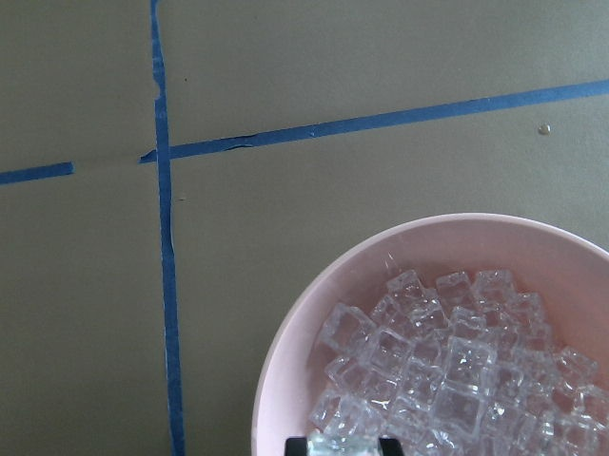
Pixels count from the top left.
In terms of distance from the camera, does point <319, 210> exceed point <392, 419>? Yes.
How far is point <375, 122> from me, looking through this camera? Estimated at 32 centimeters.
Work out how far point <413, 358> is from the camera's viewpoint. I'd say 25 centimeters.
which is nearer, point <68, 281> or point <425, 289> The nearer one is point <425, 289>.
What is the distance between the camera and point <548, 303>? 25 centimeters from the camera.
